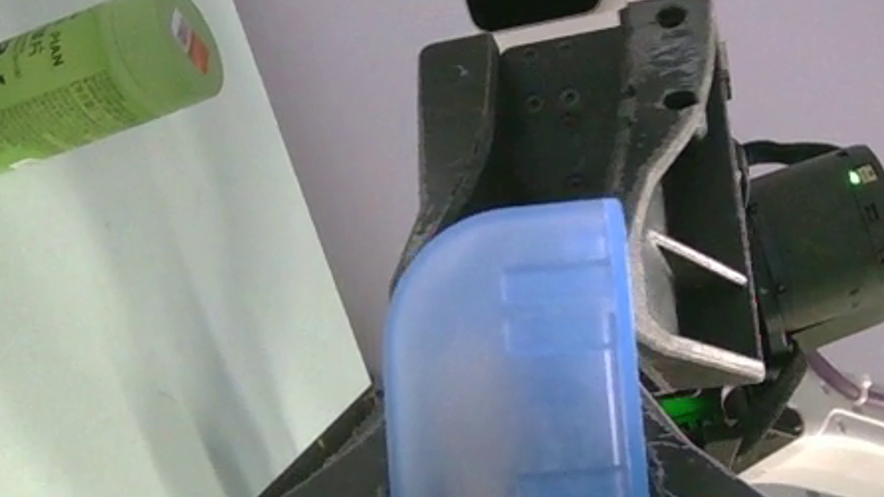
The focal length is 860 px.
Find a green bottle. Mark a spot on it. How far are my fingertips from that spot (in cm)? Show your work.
Where the fingertips would meet: at (533, 397), depth ≈ 14.9 cm
Green bottle: at (84, 78), depth ≈ 33.6 cm
Ahead = object depth − fingertip depth = 33.6 − 14.9 = 18.7 cm
Right of the fingertips ≈ -18.0 cm
Down from the fingertips ≈ -10.2 cm
Distance = √(ahead² + right² + down²) = √(18.7² + (-18.0)² + (-10.2)²) = 27.9 cm
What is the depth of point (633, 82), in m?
0.208
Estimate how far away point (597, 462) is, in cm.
7.6
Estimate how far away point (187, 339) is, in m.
0.481
